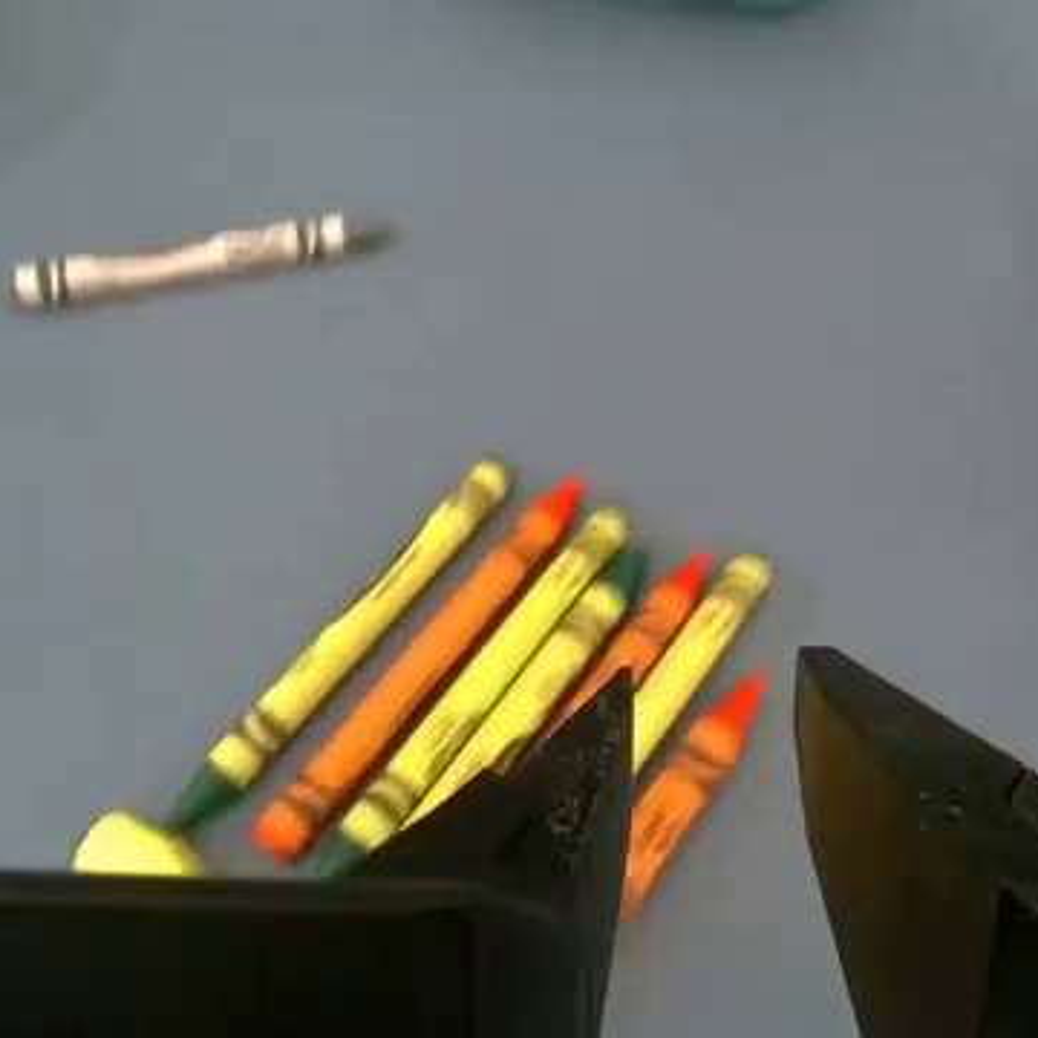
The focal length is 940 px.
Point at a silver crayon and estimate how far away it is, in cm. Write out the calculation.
Position in the image: (183, 260)
Opposite edges: (10, 290), (385, 228)
Size in the image = √((385 − 10)² + (290 − 228)²) = 380 px
True size ≈ 9.1 cm
Depth = focal length × true size ÷ size in the image = 940 × 9.1 ÷ 380 = 22.5 cm
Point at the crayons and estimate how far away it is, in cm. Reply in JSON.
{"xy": [482, 679], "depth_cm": 17.0}
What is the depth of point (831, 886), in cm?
9.1
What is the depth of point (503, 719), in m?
0.167
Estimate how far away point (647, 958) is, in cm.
15.1
